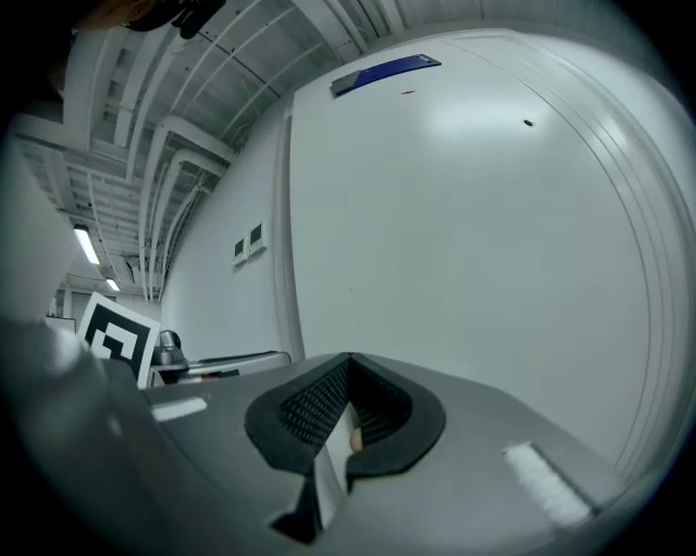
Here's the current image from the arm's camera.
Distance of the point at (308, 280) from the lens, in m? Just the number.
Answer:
0.227
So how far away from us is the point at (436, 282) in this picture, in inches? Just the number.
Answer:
6.4
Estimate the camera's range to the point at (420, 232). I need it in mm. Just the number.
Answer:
175
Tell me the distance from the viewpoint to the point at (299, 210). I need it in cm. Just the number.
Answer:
25.4
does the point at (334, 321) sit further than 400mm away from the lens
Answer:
no
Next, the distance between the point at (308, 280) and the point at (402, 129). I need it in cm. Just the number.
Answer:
27.3
